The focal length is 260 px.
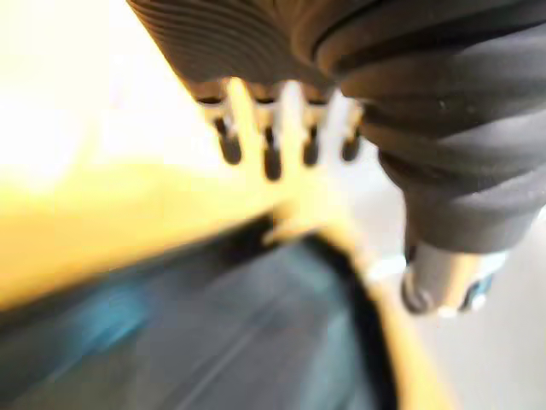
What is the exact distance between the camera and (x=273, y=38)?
0.233 feet

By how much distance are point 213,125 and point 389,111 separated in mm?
98

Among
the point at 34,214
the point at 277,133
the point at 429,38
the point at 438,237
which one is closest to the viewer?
the point at 429,38

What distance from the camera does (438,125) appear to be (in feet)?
0.176

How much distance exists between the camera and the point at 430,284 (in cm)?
8.0

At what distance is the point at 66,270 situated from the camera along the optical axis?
0.182 m

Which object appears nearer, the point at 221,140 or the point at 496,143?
the point at 496,143

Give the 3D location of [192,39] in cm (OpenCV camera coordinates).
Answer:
(-2.6, -5.0, 7.5)

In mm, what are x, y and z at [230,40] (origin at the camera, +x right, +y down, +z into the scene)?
(-14, -49, 74)

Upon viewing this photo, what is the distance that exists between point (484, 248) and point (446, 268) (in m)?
0.012

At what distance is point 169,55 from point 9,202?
0.617 ft

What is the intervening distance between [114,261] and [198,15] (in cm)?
18.7

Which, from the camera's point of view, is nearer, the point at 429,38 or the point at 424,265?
the point at 429,38

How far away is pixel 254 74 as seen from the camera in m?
0.089

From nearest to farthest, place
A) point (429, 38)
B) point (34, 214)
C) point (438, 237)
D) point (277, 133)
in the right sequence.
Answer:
1. point (429, 38)
2. point (438, 237)
3. point (277, 133)
4. point (34, 214)

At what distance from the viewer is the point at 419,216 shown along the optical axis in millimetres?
69

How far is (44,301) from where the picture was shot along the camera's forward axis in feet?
0.553

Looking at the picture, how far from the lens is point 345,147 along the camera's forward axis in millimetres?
148

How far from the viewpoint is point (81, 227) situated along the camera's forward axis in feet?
0.642

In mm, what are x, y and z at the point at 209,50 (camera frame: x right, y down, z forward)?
(-22, -49, 79)

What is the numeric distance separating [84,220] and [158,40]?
175 mm

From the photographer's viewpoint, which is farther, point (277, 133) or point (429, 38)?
point (277, 133)

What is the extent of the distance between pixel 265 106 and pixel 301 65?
3.2 centimetres
